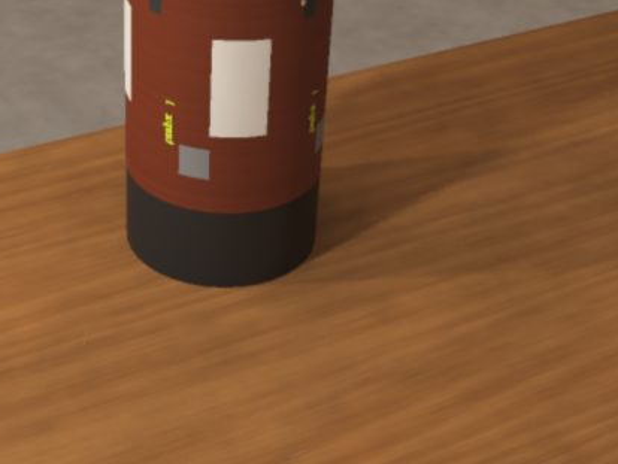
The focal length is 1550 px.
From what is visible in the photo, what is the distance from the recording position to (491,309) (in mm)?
690

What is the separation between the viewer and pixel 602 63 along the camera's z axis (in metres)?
0.894

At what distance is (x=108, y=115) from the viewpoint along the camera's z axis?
208.4 centimetres

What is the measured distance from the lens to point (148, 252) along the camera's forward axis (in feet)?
2.285

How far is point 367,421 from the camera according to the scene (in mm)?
623

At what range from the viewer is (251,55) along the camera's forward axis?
627 millimetres

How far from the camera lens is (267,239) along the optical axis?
0.683 m
